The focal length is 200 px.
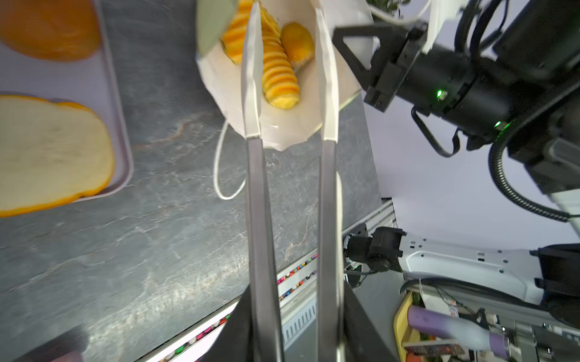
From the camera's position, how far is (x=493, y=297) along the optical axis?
0.583 metres

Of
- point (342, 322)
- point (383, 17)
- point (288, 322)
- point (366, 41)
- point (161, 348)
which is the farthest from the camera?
point (288, 322)

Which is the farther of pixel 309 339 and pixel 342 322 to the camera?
pixel 309 339

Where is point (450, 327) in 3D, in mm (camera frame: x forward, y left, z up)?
(628, -484, -432)

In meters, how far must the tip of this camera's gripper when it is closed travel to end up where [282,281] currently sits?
0.344

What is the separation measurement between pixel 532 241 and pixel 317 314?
79.3cm

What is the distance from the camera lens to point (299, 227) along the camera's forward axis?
17.64 inches

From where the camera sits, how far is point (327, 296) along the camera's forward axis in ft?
0.227

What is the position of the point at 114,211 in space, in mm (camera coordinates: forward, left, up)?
(251, 221, -38)

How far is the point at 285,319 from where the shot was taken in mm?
397

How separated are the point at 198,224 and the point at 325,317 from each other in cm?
29.2

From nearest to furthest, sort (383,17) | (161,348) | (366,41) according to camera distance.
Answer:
1. (383,17)
2. (366,41)
3. (161,348)

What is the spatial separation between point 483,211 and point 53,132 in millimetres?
899

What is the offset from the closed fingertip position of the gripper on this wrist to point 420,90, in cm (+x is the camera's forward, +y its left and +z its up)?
(12.1, -13.4, 13.8)

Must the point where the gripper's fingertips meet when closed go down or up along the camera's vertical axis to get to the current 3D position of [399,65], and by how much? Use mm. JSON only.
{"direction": "up", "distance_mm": 153}

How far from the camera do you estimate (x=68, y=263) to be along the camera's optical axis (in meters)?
0.221

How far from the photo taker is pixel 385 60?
0.220 m

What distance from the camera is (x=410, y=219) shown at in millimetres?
741

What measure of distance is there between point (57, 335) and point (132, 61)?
0.311m

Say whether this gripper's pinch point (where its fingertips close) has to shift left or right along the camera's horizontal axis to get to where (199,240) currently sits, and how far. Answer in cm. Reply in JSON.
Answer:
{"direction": "left", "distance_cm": 14.3}

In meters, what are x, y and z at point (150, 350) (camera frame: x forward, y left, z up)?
(0.258, 0.182, -0.205)

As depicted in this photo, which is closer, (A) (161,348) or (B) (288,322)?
(A) (161,348)

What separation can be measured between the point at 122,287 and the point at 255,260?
0.280 metres

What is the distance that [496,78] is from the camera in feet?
0.625

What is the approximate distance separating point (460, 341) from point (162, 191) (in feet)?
2.830

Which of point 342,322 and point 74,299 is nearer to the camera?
point 342,322

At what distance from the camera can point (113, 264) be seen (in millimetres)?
244
